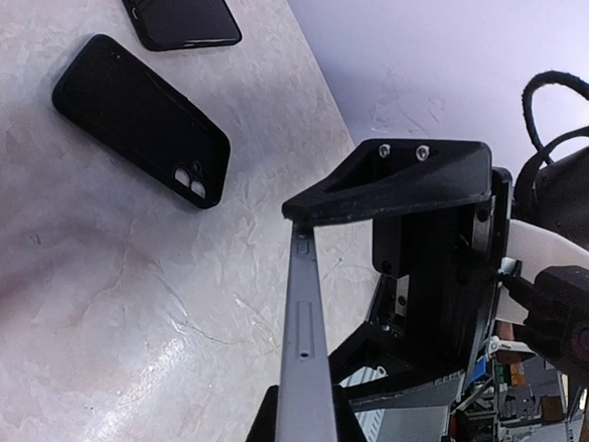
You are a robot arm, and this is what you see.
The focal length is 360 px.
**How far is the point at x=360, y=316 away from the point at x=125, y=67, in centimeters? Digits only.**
41.3

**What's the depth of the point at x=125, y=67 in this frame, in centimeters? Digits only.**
22.4

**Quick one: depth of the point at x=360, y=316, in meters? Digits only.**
0.476

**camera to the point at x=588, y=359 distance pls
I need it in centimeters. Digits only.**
8.6

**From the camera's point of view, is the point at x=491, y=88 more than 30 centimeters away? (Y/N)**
Y

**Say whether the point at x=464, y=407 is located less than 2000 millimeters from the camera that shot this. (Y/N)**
N

